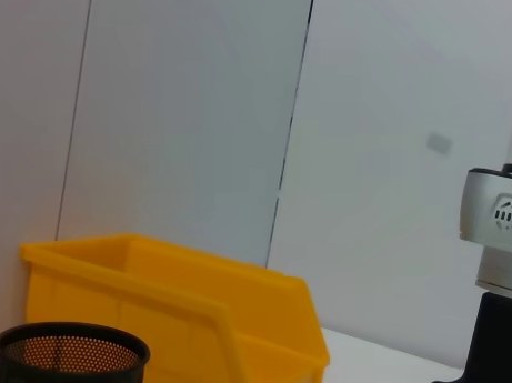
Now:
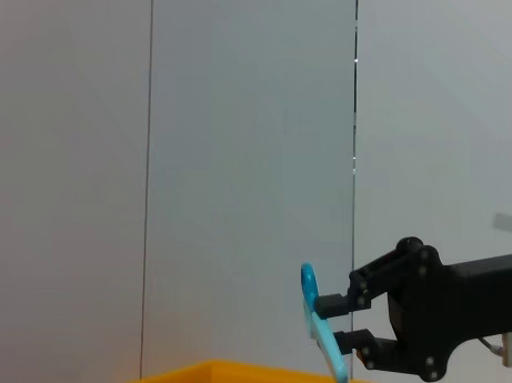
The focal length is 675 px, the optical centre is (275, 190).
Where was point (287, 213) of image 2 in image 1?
[227, 100]
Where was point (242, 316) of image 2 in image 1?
[167, 196]
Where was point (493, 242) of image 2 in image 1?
[423, 160]
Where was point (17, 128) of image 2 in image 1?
out of view
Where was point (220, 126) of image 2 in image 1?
out of view
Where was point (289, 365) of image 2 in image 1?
[207, 251]
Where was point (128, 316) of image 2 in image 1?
[49, 175]
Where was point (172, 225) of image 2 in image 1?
[107, 89]
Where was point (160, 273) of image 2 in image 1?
[88, 137]
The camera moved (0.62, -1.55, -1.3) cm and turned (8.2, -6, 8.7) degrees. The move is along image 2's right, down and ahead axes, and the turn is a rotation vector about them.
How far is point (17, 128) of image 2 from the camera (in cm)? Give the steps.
In image 1: out of view, so can't triangulate
Depth ≈ 46.6 cm
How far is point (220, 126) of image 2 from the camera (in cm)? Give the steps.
In image 1: out of view, so can't triangulate
Depth ≈ 66.2 cm
